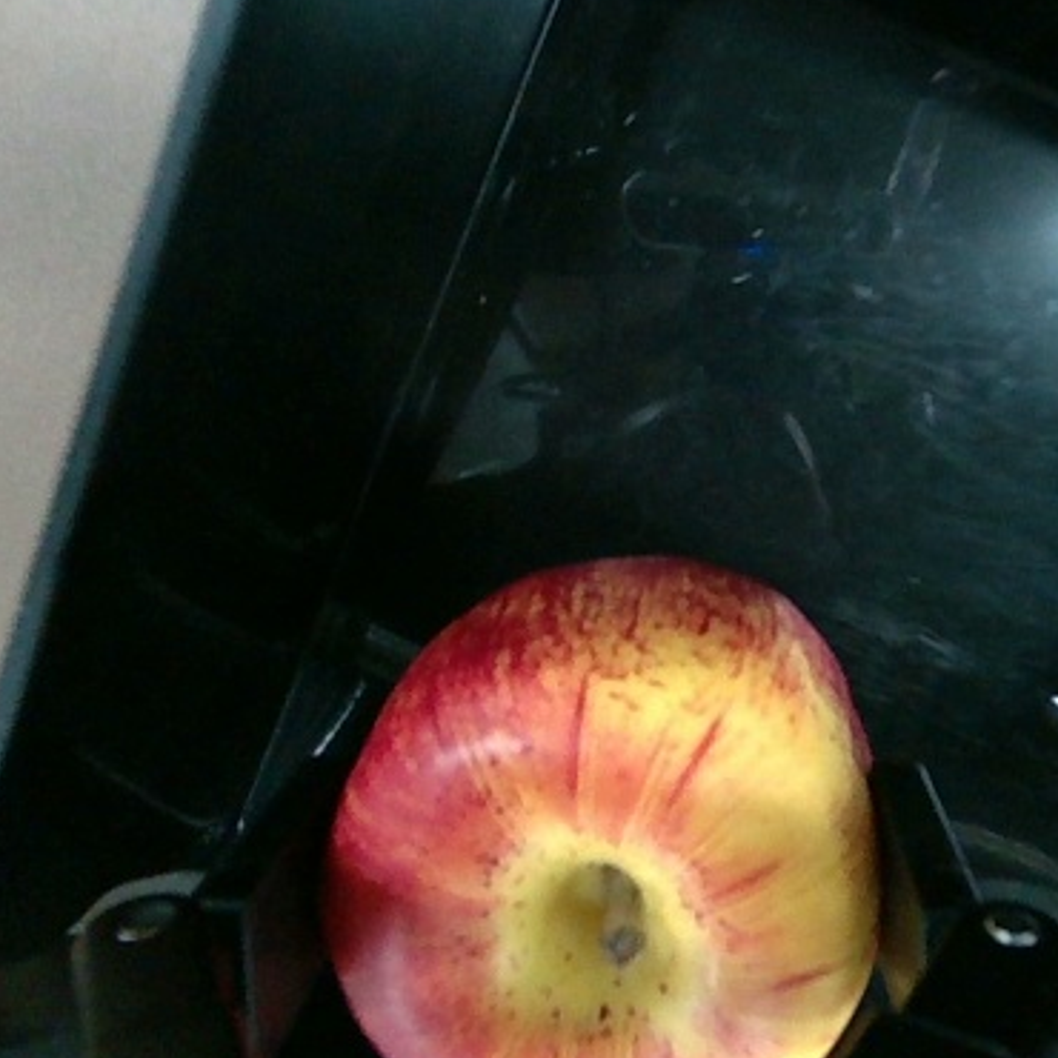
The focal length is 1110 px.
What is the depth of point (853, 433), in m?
0.22
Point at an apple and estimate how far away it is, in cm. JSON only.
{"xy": [601, 890], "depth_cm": 12.7}
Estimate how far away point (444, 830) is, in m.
0.12
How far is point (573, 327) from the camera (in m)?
0.22
